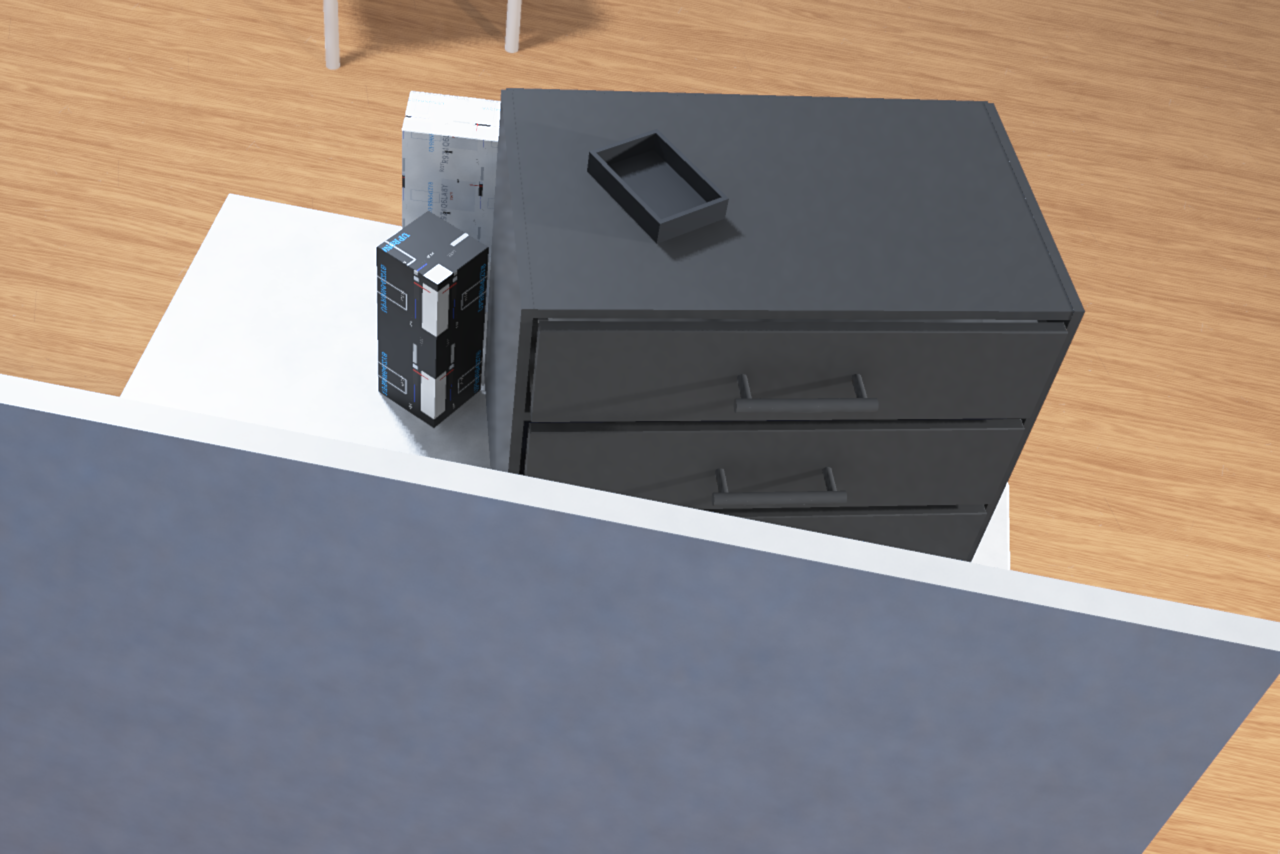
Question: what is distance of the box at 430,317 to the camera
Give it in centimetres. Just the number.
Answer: 141

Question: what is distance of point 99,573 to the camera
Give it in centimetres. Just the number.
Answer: 96

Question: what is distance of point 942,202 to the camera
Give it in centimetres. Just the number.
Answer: 128

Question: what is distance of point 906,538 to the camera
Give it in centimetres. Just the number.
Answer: 139

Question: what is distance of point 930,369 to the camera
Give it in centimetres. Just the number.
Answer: 122

